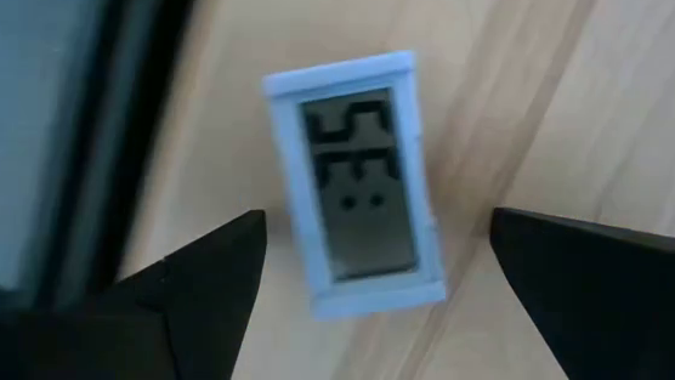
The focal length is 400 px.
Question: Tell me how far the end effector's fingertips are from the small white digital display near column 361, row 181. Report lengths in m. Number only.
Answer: 0.021

